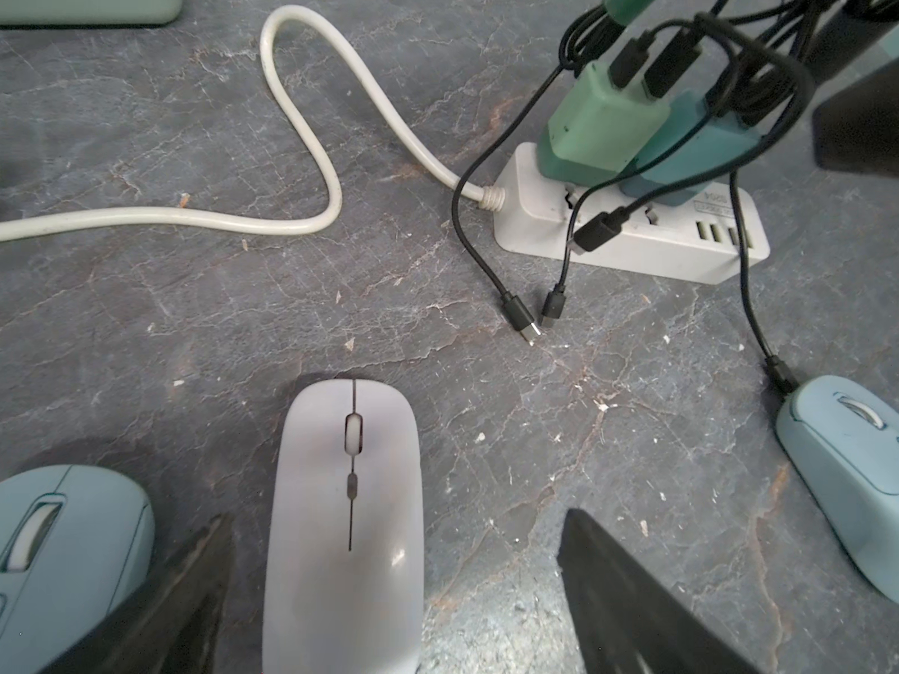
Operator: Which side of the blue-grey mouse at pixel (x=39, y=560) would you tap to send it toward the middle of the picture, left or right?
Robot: Left.
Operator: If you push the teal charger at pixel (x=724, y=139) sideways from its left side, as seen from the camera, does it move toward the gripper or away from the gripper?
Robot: Away from the gripper.
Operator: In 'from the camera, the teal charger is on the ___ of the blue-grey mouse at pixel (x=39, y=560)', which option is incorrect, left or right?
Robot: Left.
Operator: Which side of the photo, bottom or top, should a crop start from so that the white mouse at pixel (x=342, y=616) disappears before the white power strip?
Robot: Bottom.
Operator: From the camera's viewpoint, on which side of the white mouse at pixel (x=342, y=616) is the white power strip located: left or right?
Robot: Right.
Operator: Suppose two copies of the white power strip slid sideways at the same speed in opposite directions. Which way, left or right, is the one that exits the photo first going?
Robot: Right.
